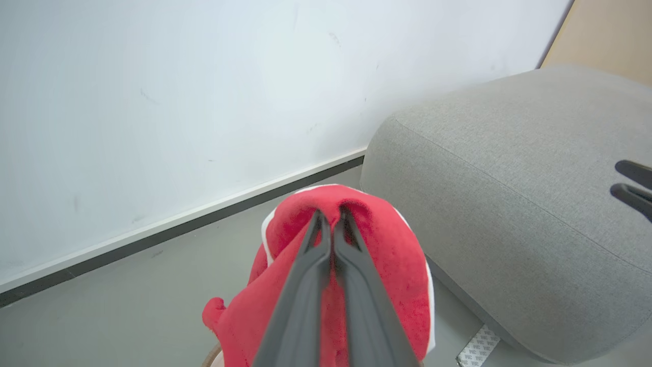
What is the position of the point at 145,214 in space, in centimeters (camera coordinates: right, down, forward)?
(-44.3, 4.8, 59.4)

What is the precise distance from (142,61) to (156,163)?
21.0cm

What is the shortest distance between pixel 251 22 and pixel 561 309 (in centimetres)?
72.4

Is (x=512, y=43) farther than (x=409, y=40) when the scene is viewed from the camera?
Yes

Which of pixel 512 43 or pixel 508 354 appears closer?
pixel 508 354

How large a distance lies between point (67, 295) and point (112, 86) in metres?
0.488

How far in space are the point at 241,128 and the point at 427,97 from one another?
0.702m

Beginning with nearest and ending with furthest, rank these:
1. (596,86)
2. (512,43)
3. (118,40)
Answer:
(118,40), (596,86), (512,43)

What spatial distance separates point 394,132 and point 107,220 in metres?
0.678

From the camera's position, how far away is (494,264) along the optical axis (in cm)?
41.1

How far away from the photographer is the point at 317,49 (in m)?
0.591

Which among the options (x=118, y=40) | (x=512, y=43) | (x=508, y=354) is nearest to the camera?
(x=118, y=40)

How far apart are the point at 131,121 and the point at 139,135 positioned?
0.033 m

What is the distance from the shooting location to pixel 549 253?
345 mm

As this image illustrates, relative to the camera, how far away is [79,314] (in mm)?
506

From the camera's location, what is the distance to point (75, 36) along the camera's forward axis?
359 mm

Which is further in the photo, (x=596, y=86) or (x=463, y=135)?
(x=596, y=86)

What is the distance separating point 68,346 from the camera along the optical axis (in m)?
0.461

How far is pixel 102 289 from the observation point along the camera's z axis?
55.0cm

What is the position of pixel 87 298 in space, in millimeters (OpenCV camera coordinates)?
(-541, 236, 532)

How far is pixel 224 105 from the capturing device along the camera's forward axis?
551 millimetres

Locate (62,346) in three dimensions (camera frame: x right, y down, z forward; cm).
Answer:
(-53.2, 30.7, 46.0)

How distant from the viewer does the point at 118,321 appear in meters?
0.504
